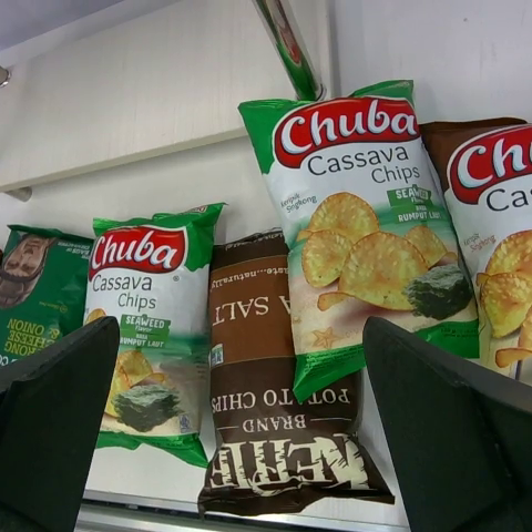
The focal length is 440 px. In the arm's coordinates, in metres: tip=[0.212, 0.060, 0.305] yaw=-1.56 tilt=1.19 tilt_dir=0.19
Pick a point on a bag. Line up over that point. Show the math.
Bag: at (344, 163)
Going straight down, the gripper lands at: (355, 366)
Offset right in the image ~ 0.009 m (measured parallel to the ground, though from here the point appears left of the landing spot)
Offset up in the image ~ 0.164 m
Image right, in the arm's axes = (cos(yaw), sin(yaw)) = (cos(-1.56), sin(-1.56)) = (0.011, -1.000)
Image up, in the arm's axes = (-sin(yaw), cos(yaw)) = (1.000, 0.011)
Move = offset right * image right + offset up * image up = 0.009 * (0.011, -1.000) + 0.164 * (1.000, 0.011) = (0.164, -0.007) m
Target = tip + move = (0.212, 0.060) + (0.164, -0.007) = (0.376, 0.053) m
Length of the move = sqrt(0.164**2 + (-0.007)**2) = 0.164 m
Lined up to begin with (within 0.02 m)? 0.164 >= 0.02, so no
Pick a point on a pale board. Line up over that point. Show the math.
Pale board: at (154, 85)
Going straight down, the gripper lands at: (355, 366)
Offset right in the image ~ -0.208 m
Offset up in the image ~ 0.331 m
Image right, in the arm's axes = (cos(yaw), sin(yaw)) = (cos(-1.56), sin(-1.56)) = (0.011, -1.000)
Image up, in the arm's axes = (-sin(yaw), cos(yaw)) = (1.000, 0.011)
Move = offset right * image right + offset up * image up = -0.208 * (0.011, -1.000) + 0.331 * (1.000, 0.011) = (0.329, 0.212) m
Target = tip + move = (0.212, 0.060) + (0.329, 0.212) = (0.541, 0.272) m
Length of the move = sqrt(0.329**2 + 0.212**2) = 0.391 m
Lined up to begin with (within 0.02 m)? 0.391 >= 0.02, so no
